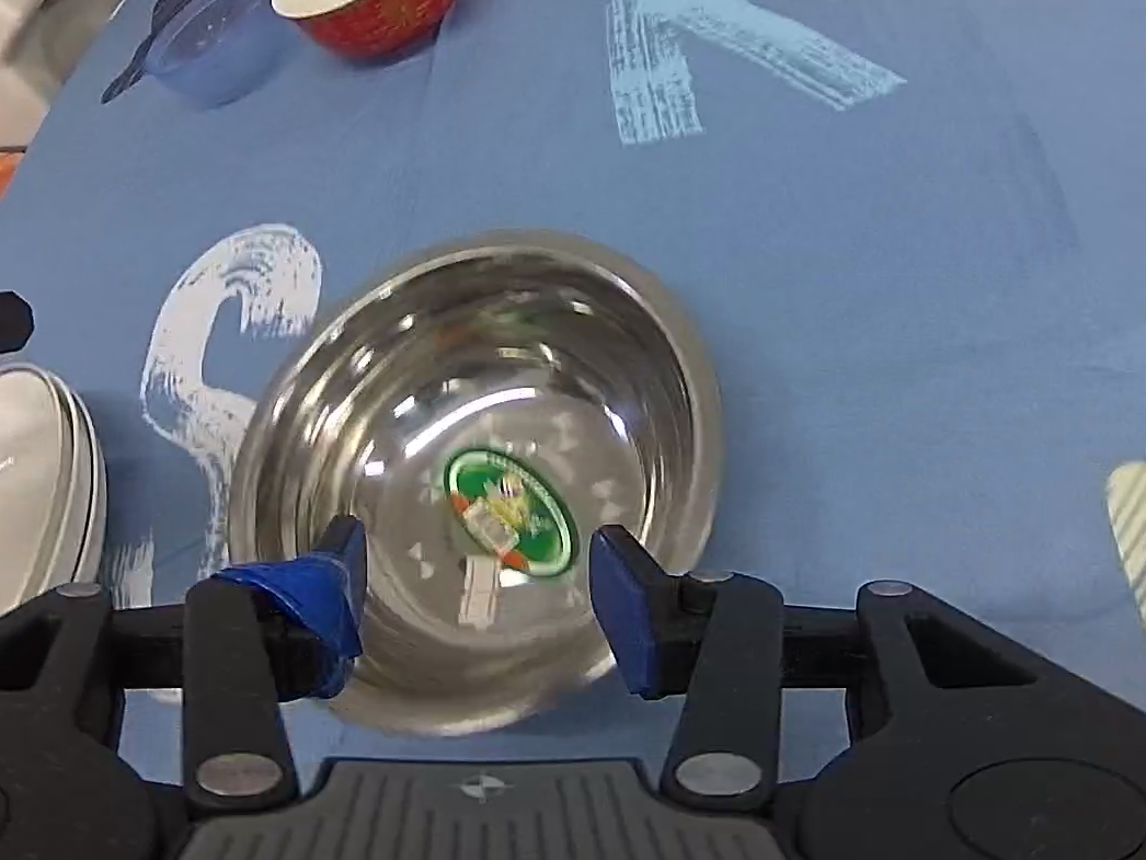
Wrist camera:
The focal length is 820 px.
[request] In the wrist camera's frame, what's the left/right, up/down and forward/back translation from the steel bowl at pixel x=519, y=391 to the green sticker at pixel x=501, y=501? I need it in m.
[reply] 0.006 meters left / 0.034 meters down / 0.012 meters back.
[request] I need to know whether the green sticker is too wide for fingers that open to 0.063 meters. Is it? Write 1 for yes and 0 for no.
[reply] 0
